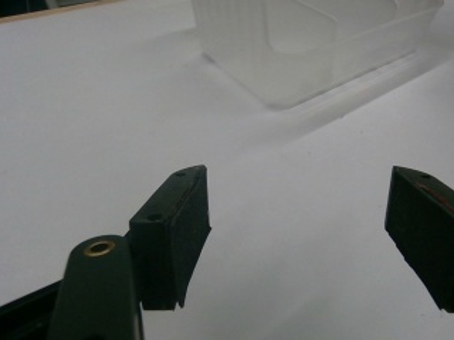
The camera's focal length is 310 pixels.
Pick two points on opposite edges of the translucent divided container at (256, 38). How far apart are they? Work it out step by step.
Real size ~ 21.2 cm
Opposite edges: (206, 53), (409, 53)
Apparent size = 409 - 206 = 203 px
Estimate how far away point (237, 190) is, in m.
0.197
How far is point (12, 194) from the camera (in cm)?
18.4
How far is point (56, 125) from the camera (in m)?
0.227
